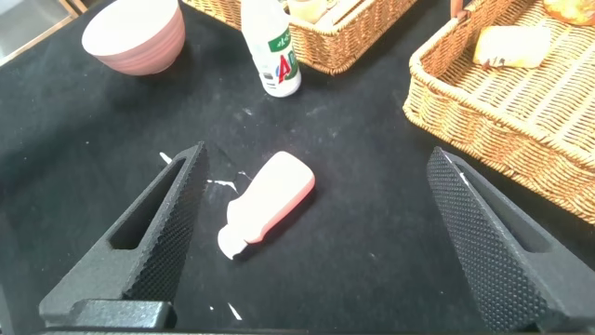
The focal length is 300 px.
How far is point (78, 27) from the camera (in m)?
0.61
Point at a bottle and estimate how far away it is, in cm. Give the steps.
Location: (265, 19)
Endpoints: (250, 51), (291, 42)
Apparent size = √((291 - 250)² + (51 - 42)²) = 42 px
True size ≈ 4.7 cm
Depth = focal length · true size / apparent size = 300 · 4.7 / 42 = 33.6 cm
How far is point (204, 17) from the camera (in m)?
0.53
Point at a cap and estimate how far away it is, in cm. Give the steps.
Location: (232, 243)
Endpoints: (219, 231), (240, 252)
Apparent size = √((240 - 219)² + (252 - 231)²) = 30 px
True size ≈ 3.0 cm
Depth = focal length · true size / apparent size = 300 · 3.0 / 30 = 30.0 cm
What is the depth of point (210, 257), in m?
0.31
